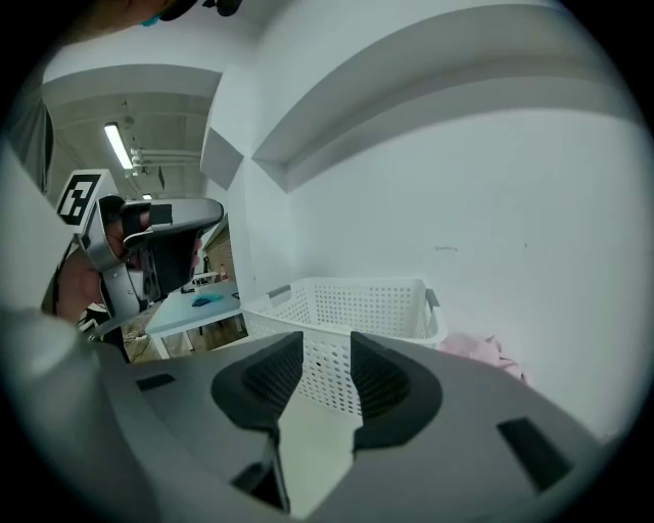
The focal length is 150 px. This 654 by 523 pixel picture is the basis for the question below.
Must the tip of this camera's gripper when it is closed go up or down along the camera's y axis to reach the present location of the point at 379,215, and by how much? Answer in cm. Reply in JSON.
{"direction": "up", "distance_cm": 16.9}

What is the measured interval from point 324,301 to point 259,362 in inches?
16.27

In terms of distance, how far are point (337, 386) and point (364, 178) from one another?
1.563ft

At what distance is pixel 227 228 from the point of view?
5.294 ft

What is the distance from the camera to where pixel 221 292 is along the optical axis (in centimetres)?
122.2

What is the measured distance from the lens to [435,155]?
0.863 ft

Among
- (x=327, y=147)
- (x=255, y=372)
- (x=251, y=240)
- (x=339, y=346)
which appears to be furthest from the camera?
(x=251, y=240)

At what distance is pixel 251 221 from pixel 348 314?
0.489 meters

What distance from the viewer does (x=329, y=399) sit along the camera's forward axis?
214 millimetres

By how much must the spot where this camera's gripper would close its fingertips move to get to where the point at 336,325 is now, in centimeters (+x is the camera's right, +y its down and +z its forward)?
(3.8, 15.5, 35.3)

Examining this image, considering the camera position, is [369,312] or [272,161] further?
[272,161]

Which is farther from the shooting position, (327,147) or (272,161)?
(272,161)

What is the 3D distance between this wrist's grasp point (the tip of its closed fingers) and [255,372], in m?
0.052

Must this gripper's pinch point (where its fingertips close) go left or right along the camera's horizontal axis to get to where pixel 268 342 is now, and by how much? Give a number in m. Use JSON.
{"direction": "left", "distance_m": 0.031}

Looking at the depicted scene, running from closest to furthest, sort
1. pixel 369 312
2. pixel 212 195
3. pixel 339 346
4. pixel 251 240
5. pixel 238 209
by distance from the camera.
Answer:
pixel 339 346, pixel 369 312, pixel 251 240, pixel 238 209, pixel 212 195

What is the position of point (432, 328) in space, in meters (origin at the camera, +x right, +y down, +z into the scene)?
(0.135, 0.089, 0.165)

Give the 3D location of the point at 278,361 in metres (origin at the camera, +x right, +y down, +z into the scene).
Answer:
(-0.029, 0.061, 0.081)

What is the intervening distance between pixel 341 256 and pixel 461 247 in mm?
332

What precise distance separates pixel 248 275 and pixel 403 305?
594 mm

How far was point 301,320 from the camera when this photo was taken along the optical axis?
445mm

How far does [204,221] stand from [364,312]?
0.403 meters

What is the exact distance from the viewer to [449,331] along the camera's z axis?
0.292 meters

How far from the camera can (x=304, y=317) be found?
0.454m

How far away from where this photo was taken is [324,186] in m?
0.504

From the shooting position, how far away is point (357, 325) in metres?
0.422

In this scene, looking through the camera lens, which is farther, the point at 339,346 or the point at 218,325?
the point at 218,325

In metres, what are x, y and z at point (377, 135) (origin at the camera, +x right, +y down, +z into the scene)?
(0.137, -0.335, 0.342)
